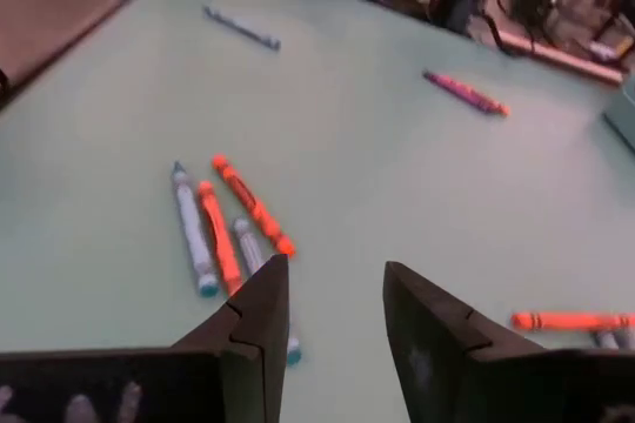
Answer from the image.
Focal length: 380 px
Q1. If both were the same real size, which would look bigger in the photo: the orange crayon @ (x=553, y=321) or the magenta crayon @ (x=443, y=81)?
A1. The orange crayon

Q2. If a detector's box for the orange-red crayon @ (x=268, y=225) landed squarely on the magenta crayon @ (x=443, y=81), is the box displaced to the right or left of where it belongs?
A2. Right

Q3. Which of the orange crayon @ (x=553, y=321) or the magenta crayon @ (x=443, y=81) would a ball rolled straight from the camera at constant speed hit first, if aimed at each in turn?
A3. The orange crayon

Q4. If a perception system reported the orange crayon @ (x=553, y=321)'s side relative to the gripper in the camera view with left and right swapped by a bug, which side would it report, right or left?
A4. Left

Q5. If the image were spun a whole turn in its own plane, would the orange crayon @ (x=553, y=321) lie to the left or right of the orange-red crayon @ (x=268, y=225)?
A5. Right

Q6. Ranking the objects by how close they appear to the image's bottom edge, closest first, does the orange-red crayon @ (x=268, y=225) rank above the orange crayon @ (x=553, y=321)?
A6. No

